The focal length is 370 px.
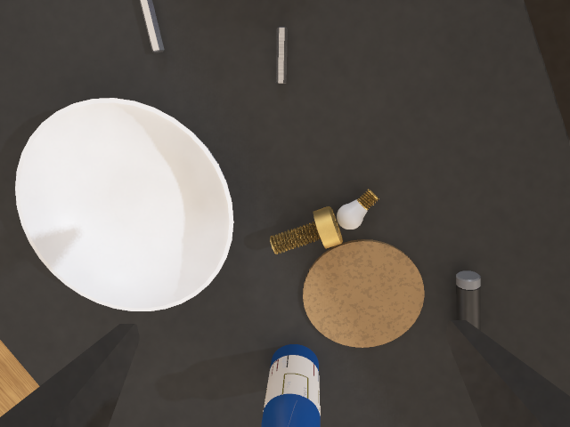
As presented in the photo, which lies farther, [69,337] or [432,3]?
[69,337]

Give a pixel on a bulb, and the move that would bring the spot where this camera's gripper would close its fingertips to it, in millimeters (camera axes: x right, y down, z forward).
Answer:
[355,211], offset (51, -33, 174)

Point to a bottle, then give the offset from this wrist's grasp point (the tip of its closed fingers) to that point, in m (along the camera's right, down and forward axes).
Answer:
(292,389), offset (0.004, 0.104, 0.182)

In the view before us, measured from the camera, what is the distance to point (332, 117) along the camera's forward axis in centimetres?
27.3

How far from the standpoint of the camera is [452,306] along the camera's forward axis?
0.31m

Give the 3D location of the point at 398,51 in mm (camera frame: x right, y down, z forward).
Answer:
(79, -114, 256)

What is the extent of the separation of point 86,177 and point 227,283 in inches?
5.63

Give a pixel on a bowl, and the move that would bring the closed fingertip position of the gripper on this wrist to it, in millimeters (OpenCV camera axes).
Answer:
(124, 205), offset (-134, -39, 200)

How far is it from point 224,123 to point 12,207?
0.20m

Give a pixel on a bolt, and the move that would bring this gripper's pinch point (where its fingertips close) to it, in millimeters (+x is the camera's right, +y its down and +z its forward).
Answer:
(310, 233), offset (17, -16, 179)

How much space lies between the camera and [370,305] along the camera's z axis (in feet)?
1.03

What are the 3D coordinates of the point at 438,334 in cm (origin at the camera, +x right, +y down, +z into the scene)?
(13.4, 10.6, 32.1)

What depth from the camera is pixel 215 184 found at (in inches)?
10.83

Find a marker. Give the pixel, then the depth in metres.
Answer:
[468, 297], 0.289 metres

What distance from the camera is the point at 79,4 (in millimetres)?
262

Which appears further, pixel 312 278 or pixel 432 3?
pixel 312 278

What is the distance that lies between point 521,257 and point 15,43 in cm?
42.3

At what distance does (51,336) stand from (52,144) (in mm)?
197

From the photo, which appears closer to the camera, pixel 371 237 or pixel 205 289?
pixel 371 237

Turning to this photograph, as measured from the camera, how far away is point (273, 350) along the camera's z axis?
33.8 cm

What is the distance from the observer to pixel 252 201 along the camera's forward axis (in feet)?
0.97

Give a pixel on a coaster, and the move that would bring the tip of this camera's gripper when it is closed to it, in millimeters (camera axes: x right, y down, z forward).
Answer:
(363, 294), offset (65, 36, 209)

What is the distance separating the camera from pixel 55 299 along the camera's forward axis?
0.34 metres
